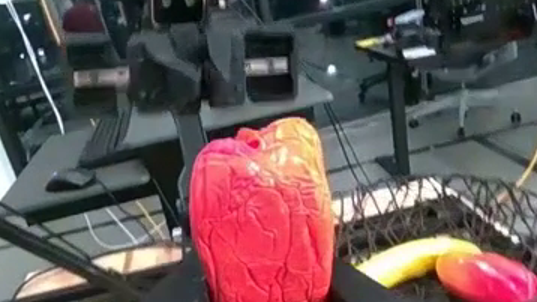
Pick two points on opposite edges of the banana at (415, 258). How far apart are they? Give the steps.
True size ≈ 4.6 cm
Opposite edges: (410, 241), (422, 277)
Size in pixels = √((422 - 410)² + (277 - 241)²) = 38 px
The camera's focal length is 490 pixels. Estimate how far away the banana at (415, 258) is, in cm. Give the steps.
Distance from the camera = focal length · true size / size in pixels = 490 · 4.6 / 38 = 59.3 cm
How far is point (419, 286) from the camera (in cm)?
60.8
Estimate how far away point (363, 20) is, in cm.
366.0
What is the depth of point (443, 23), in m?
2.21
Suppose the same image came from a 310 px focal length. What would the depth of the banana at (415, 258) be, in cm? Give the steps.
Distance from the camera = focal length · true size / size in pixels = 310 · 4.6 / 38 = 37.5 cm
